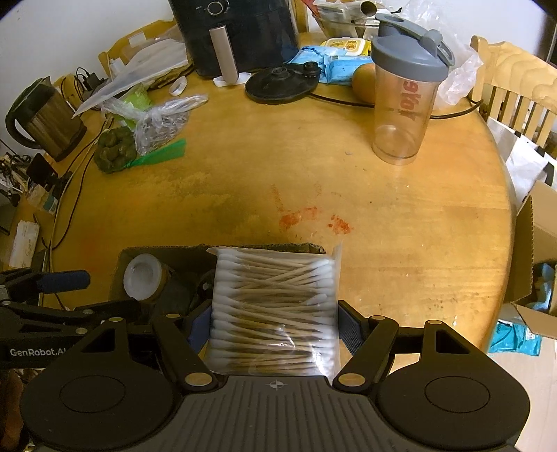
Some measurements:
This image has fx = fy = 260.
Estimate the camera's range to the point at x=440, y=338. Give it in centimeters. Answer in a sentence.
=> I'd estimate 7.1 centimetres.
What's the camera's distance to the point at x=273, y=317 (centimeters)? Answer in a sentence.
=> It's 11.0 centimetres away.
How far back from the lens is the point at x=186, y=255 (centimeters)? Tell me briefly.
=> About 21.1 centimetres.
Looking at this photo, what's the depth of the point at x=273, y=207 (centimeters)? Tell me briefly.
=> Looks like 28.0 centimetres.
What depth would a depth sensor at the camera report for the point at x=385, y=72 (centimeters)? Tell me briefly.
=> Looks like 19.4 centimetres.
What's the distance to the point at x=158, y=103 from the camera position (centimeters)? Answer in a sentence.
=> It's 40.3 centimetres away.
